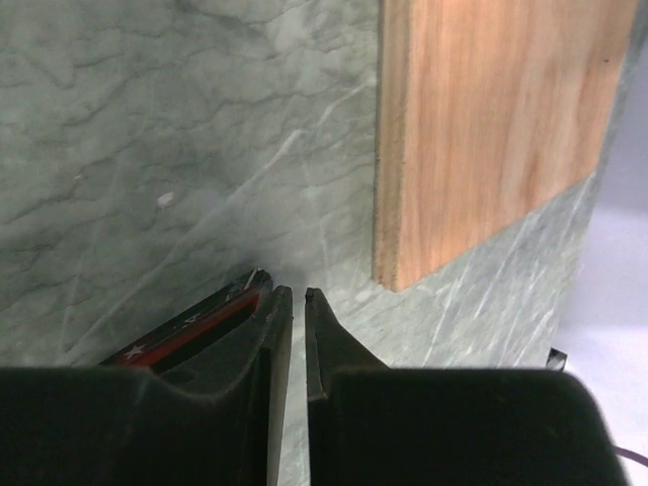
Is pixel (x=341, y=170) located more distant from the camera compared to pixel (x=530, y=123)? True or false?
false
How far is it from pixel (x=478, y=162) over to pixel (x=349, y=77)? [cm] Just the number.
8.0
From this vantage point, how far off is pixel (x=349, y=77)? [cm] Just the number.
14.5
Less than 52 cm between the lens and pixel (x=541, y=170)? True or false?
true
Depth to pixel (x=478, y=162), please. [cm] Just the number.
19.5
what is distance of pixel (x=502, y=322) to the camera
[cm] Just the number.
32.0
